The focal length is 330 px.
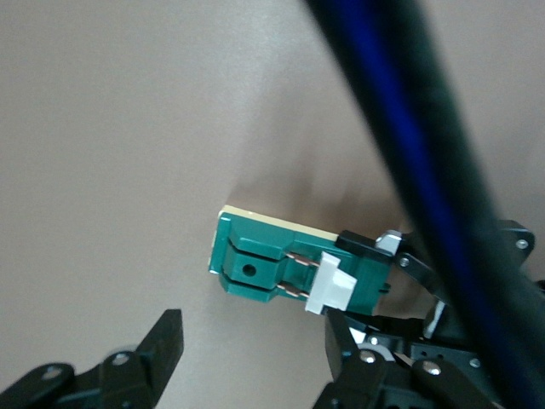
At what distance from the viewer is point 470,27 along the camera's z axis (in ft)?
0.648

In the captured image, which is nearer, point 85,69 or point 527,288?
point 527,288

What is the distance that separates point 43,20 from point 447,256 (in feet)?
0.957

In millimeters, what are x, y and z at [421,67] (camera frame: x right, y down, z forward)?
(88, -83, 195)

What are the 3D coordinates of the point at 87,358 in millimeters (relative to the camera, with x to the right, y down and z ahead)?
(-167, 136, 291)

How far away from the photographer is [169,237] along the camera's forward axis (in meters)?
0.251

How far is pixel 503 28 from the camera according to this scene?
197mm

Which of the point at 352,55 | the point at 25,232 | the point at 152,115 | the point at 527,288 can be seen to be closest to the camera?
the point at 527,288

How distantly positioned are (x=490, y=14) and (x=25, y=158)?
0.326 m

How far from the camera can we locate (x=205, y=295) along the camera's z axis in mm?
264

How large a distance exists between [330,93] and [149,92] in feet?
0.399

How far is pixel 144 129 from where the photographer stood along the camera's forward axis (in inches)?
9.03

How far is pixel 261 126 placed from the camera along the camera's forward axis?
22.3cm

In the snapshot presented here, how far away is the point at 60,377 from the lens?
0.334ft

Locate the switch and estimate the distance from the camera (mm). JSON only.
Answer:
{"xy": [251, 256], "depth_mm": 200}

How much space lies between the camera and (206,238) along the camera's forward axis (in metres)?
0.249

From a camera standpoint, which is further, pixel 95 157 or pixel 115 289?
pixel 115 289

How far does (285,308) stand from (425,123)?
16.8 centimetres

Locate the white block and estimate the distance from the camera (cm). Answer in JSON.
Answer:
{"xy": [334, 286], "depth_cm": 20.4}
